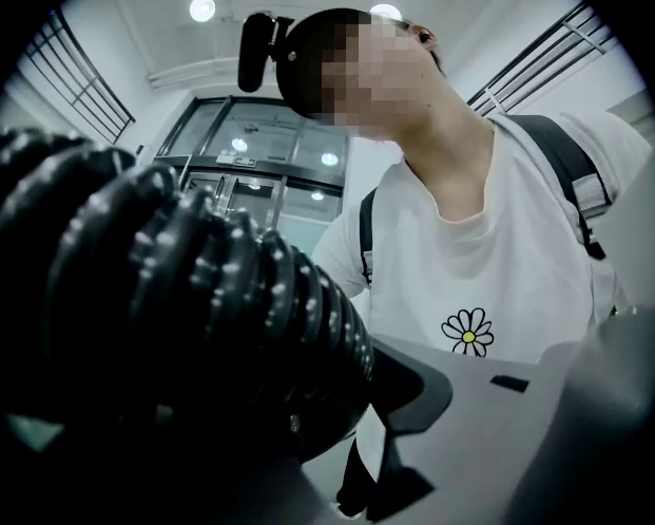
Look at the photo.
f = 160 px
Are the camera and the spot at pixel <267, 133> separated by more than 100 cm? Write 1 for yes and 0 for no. 1
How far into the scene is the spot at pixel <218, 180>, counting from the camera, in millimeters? 1910 mm
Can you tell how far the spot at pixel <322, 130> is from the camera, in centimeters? 243.8 cm
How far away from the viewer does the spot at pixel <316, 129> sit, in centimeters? 241.7 cm
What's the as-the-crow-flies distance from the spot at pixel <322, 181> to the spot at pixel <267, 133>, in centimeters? 144.6 cm
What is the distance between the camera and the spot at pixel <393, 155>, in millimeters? 2193 mm
